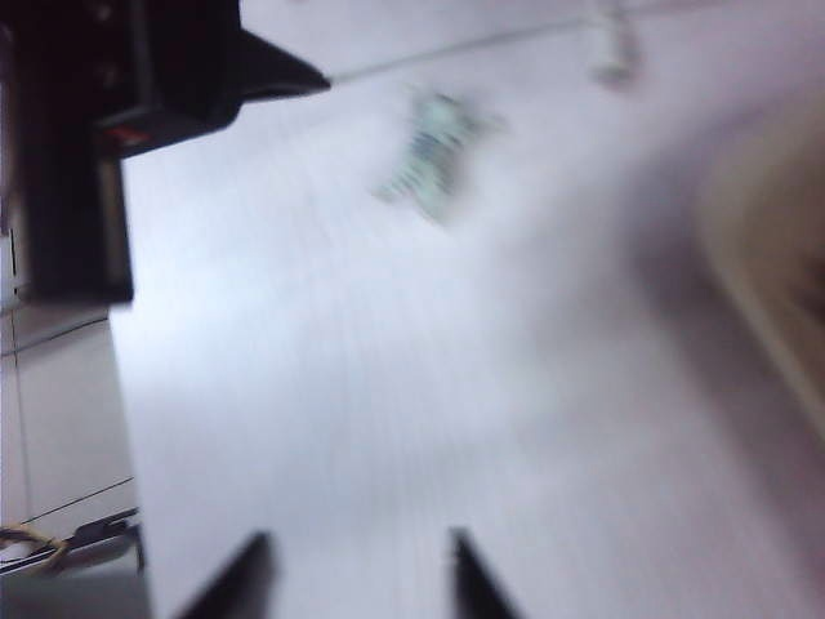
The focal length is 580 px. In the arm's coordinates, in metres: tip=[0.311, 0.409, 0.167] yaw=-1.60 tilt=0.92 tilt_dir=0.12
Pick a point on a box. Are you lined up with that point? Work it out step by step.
Box: pixel (761, 271)
Going straight down, the gripper lands at: (465, 531)
Error right in the image ≈ 0.110 m
Error up in the image ≈ 0.091 m
Image right, in the arm's axes = (cos(yaw), sin(yaw)) = (cos(-1.60), sin(-1.60)) = (-0.029, -1.000)
Image up, in the arm's axes = (-sin(yaw), cos(yaw)) = (1.000, -0.029)
Move = error right × image right + error up × image up = 0.110 × (-0.029, -1.000) + 0.091 × (1.000, -0.029) = (0.088, -0.113) m
Goal = tip + move = (0.311, 0.409) + (0.088, -0.113) = (0.399, 0.296) m
Distance to move = √(0.088² + (-0.113)²) = 0.143 m
Lined up (within 0.02 m)? 0.143 ≥ 0.02, so no
